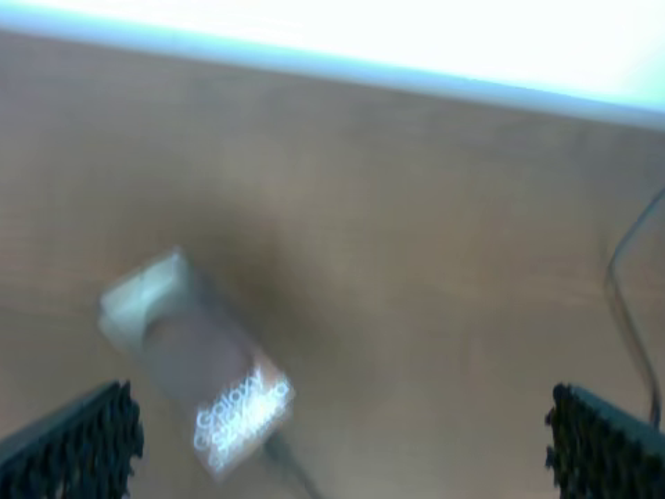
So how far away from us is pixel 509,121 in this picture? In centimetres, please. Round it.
roughly 62 centimetres
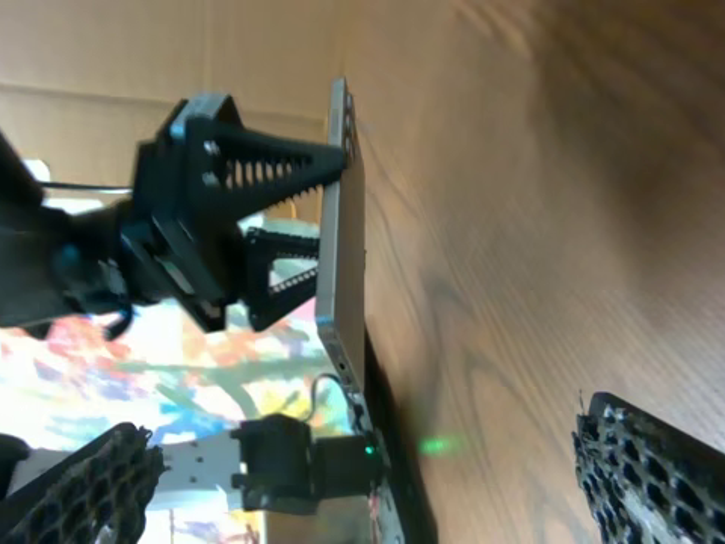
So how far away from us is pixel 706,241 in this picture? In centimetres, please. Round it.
roughly 21 centimetres
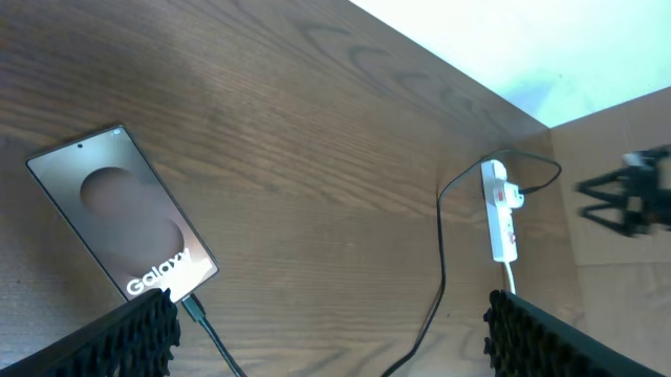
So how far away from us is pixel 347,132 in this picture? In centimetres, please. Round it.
roughly 49 centimetres
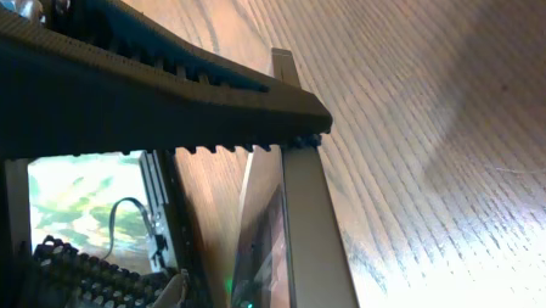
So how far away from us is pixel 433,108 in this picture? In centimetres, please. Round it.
roughly 21 centimetres
